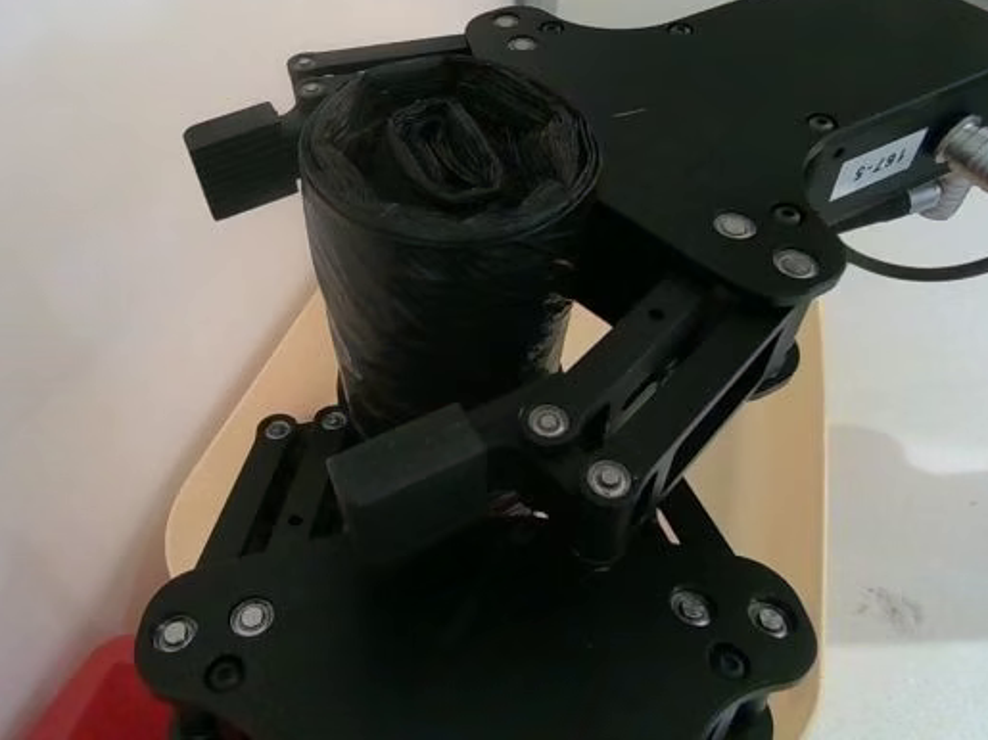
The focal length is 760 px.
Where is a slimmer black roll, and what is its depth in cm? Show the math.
Pixel: (449, 173)
Endpoints: (316, 264), (583, 203)
Apparent span = √((583 − 316)² + (264 − 203)²) = 274 px
Real span ≈ 3.9 cm
Distance from the camera = focal length × real span / apparent span = 760 × 3.9 / 274 = 10.8 cm
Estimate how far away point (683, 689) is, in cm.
8.1
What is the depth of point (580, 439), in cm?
8.5
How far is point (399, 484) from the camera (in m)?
0.077
